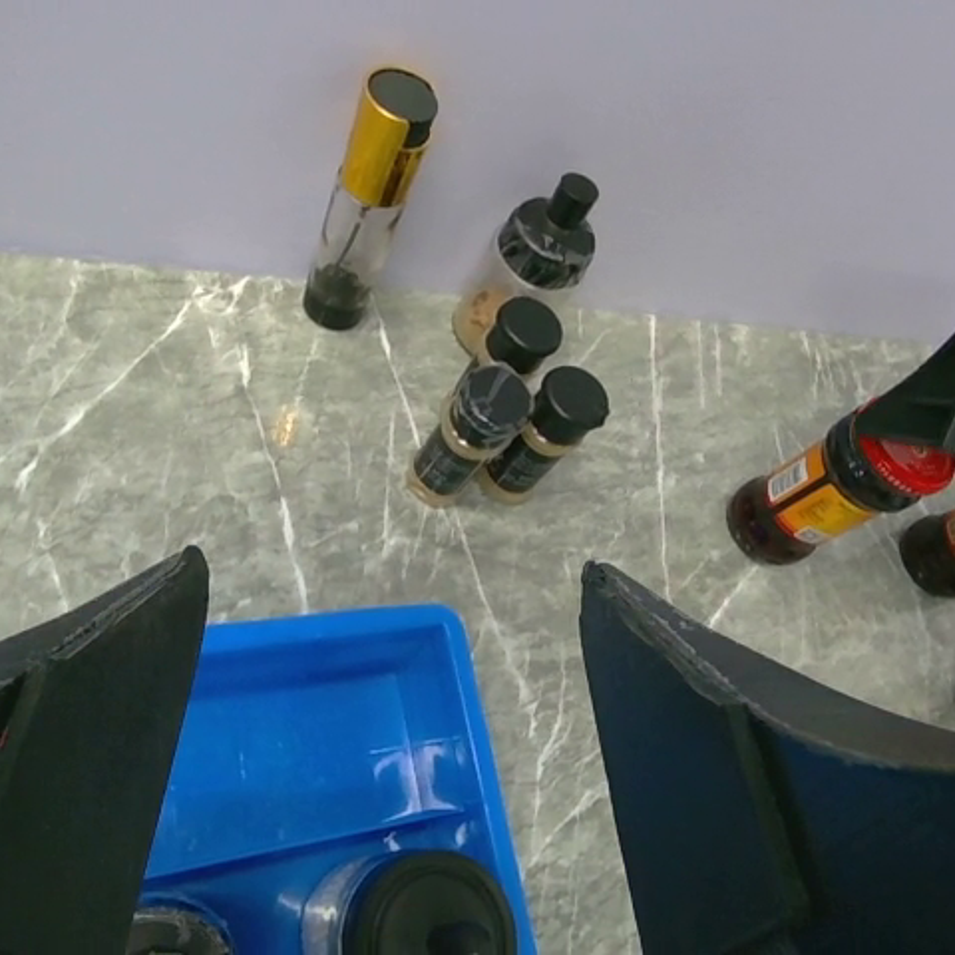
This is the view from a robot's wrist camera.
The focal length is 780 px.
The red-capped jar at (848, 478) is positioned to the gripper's right.
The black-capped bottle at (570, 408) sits 294 millimeters from the gripper's fingertips.
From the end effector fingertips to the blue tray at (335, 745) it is 285 millimeters.
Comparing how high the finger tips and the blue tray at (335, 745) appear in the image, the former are higher.
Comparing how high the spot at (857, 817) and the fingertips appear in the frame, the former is lower.
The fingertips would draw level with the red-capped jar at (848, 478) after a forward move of 221 millimeters.
